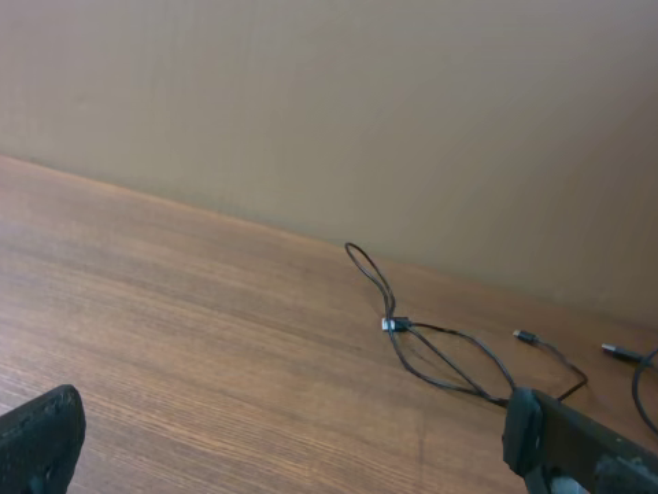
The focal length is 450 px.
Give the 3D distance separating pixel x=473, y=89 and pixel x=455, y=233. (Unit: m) 0.189
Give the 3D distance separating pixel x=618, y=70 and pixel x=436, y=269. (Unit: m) 0.319
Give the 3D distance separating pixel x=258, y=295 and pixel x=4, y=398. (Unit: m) 0.241
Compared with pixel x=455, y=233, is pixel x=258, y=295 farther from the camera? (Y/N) N
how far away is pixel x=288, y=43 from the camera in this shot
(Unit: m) 0.558
